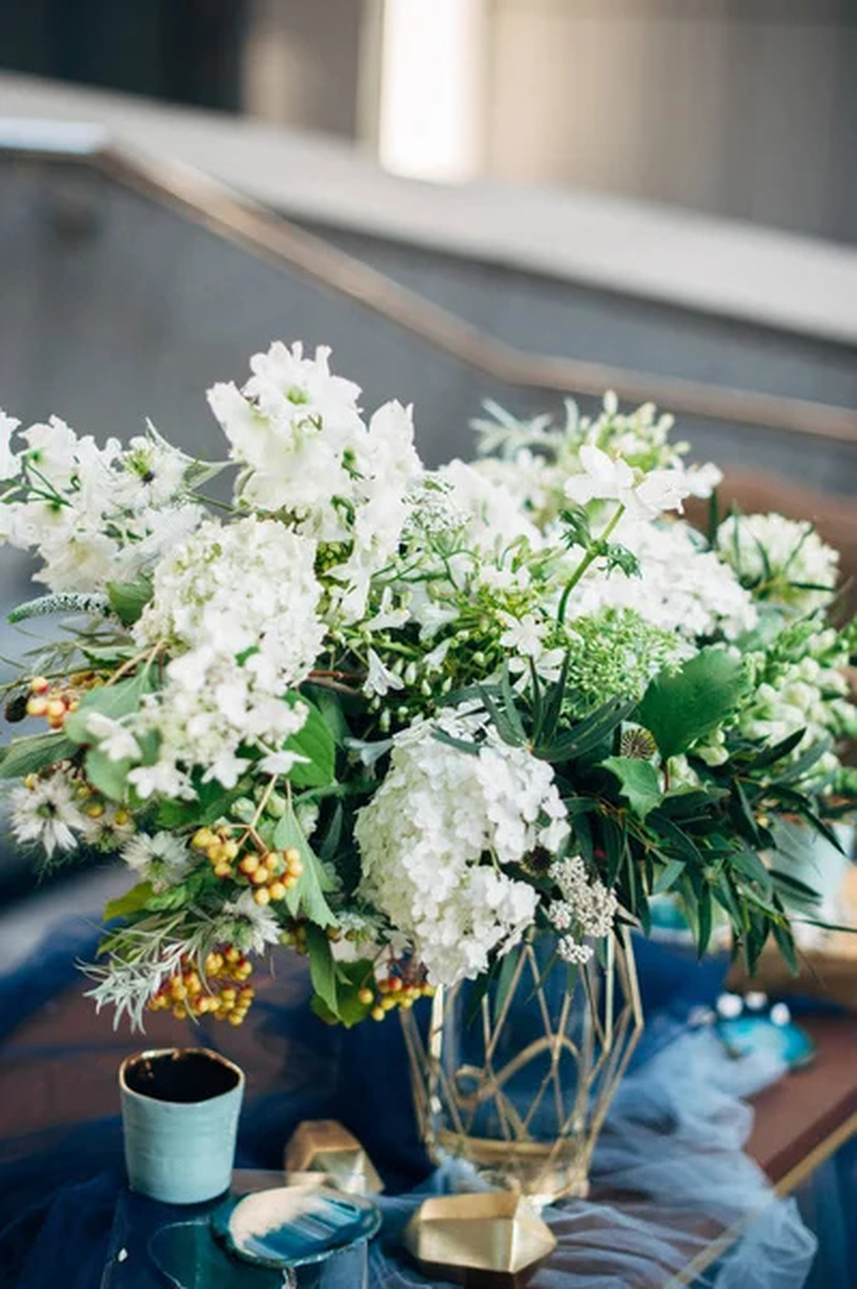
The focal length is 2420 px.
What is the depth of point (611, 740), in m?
1.410
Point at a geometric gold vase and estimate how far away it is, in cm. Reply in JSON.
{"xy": [527, 1066], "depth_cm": 161.7}
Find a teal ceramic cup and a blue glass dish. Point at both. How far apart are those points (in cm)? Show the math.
Teal ceramic cup: pixel (181, 1122), depth ≈ 146.7 cm
Blue glass dish: pixel (293, 1225), depth ≈ 145.3 cm
Difference in the image plane ≈ 9.0 cm
Depth difference = 146.7 − 145.3 = 1.4 cm
Total distance = √(difference in the image plane² + depth difference²) = √(9.0² + 1.4²) = 9.1 cm
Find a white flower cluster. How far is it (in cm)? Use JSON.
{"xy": [323, 462], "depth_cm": 134.2}
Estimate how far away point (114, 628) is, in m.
1.431
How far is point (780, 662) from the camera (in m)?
1.646
